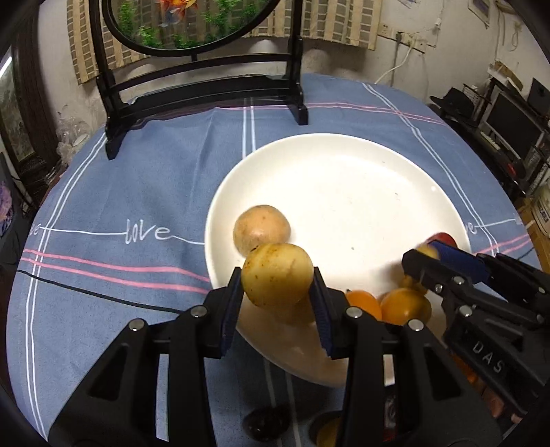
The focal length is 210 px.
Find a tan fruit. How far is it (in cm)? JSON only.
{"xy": [261, 228], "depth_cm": 15.2}
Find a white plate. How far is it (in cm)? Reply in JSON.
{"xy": [343, 192], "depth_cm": 21.6}
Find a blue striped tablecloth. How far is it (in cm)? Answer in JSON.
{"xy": [120, 192], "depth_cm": 21.5}
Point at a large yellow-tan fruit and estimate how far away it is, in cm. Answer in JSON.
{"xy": [276, 276], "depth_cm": 9.6}
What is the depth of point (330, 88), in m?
0.404
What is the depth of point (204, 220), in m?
0.197
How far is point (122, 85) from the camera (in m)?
0.243
